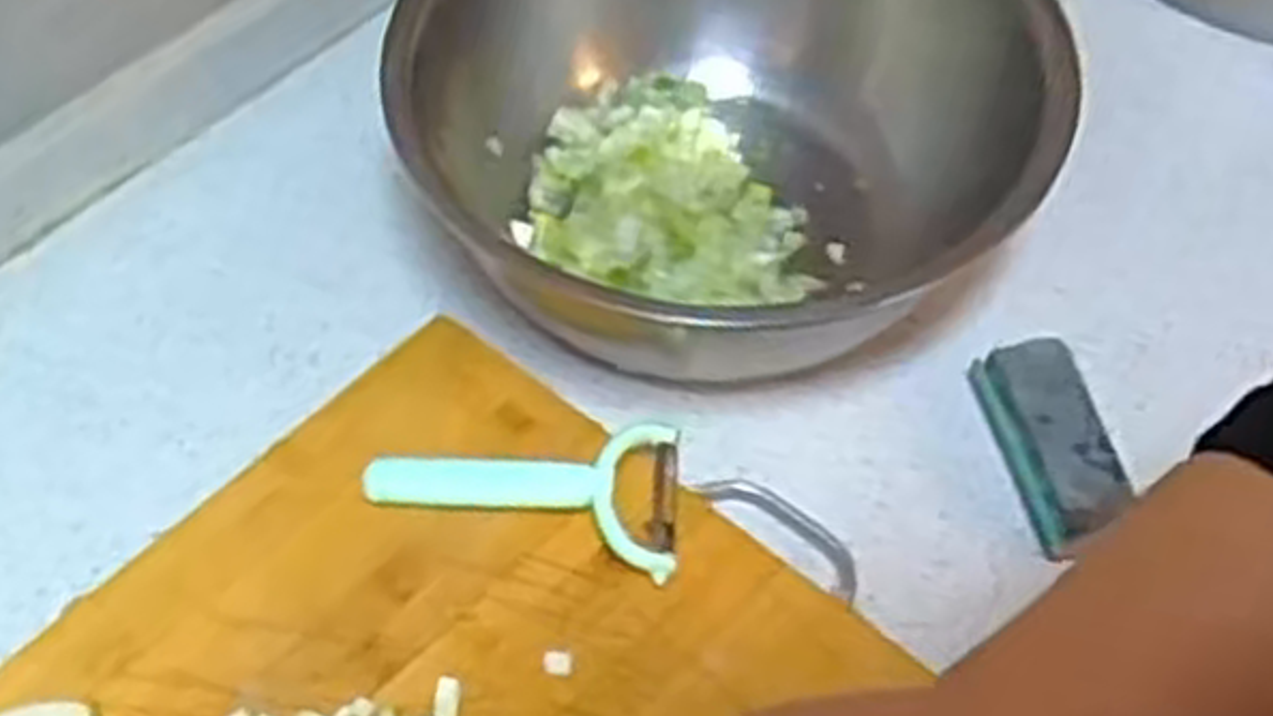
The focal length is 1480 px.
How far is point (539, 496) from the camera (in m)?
0.569
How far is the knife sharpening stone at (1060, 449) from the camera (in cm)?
58.9
